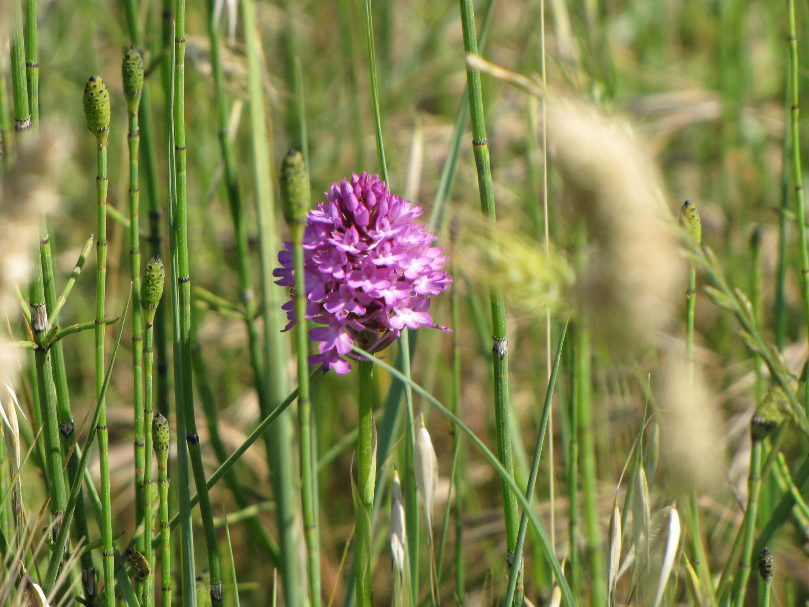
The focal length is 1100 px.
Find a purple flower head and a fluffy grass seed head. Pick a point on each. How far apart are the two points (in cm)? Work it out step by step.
Purple flower head: at (363, 270), depth ≈ 27.4 cm
Fluffy grass seed head: at (617, 223), depth ≈ 19.7 cm
Difference in the image plane ≈ 4.9 cm
Depth difference = 27.4 - 19.7 = 7.7 cm
Straight-line distance = √(difference in the image plane² + depth difference²) = √(4.9² + 7.7²) = 9.1 cm
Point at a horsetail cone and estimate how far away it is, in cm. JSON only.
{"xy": [294, 188], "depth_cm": 22.2}
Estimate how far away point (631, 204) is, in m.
0.196
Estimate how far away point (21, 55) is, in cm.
28.1
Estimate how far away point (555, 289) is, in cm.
21.4
